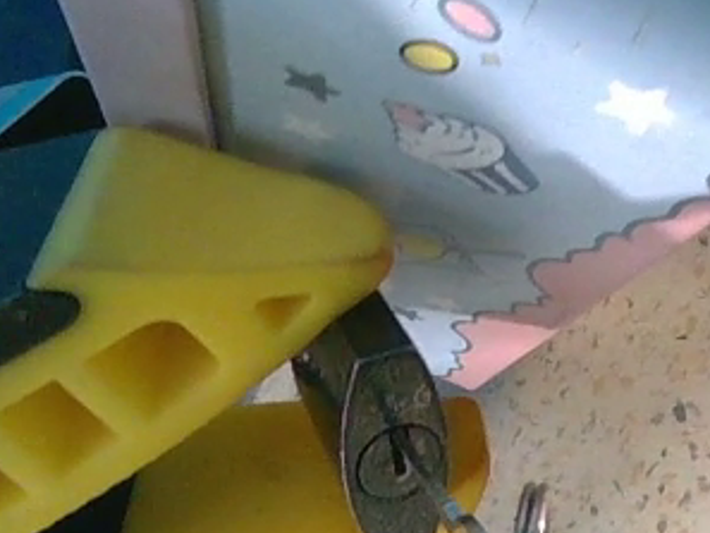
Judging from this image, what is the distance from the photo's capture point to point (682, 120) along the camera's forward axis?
0.080m

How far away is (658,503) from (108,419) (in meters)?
0.104

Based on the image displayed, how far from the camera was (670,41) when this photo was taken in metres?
0.077

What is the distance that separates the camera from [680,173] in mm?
85

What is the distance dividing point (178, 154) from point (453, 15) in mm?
47

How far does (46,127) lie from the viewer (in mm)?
187

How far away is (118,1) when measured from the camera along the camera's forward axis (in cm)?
9.8

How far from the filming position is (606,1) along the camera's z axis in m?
0.077

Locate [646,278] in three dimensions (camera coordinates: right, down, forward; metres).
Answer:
(0.063, 0.002, 0.195)

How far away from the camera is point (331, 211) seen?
11.5 centimetres

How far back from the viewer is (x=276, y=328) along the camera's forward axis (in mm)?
108

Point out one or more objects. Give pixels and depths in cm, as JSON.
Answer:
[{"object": "small dark metal padlock", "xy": [383, 436], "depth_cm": 10.8}]

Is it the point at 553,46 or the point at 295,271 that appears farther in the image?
the point at 295,271

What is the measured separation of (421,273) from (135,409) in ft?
0.142

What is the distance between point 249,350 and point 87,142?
0.118ft

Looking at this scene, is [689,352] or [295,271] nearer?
[295,271]

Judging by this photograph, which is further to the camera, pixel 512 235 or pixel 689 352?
pixel 689 352

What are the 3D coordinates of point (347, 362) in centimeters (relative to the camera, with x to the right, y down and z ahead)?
(-0.1, 1.1, 10.6)
